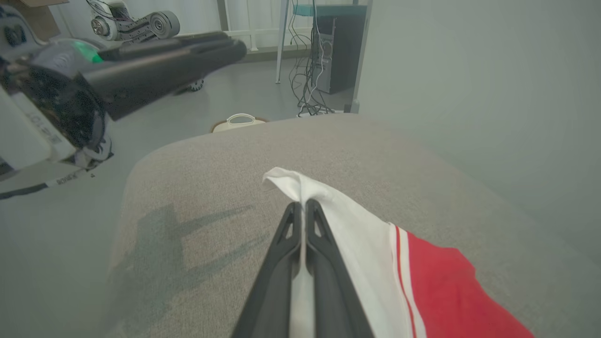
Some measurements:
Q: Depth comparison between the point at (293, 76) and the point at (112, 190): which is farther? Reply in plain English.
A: The point at (293, 76) lies farther out.
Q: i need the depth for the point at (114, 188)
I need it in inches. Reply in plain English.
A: The point at (114, 188) sits about 34.7 inches away.
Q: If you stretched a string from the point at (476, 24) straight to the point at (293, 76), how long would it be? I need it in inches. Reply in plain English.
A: About 66.0 inches.
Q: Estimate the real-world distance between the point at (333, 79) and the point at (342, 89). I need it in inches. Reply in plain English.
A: Approximately 6.9 inches.
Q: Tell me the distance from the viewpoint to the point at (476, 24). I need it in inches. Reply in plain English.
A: It's about 19.1 inches away.
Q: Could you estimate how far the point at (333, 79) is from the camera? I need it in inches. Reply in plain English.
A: I'd say 63.9 inches.
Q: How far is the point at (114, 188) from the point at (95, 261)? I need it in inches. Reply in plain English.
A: They're about 14.1 inches apart.
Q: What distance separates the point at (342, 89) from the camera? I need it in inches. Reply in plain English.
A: Depth: 69.8 inches.
